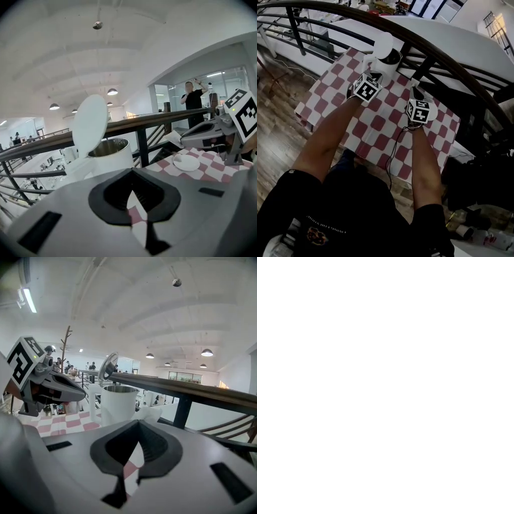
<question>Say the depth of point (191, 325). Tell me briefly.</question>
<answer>Close to 211.7 cm.</answer>
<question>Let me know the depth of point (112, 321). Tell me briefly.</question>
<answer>316.3 cm, roughly.</answer>
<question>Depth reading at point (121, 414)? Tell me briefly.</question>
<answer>25.6 cm.</answer>
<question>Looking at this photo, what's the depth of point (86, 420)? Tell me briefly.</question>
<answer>Maybe 43.0 cm.</answer>
